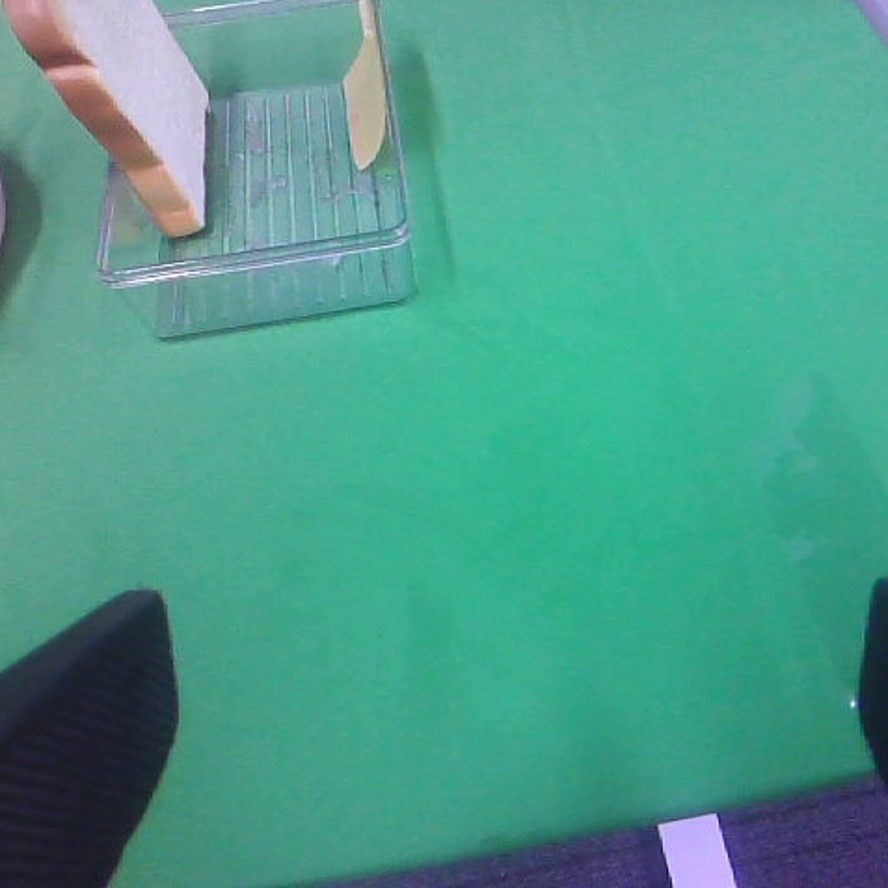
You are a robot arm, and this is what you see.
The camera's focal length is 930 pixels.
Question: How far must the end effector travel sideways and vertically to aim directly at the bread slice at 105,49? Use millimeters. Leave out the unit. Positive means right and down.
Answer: -163, -73

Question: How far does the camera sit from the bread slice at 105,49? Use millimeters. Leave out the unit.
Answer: 391

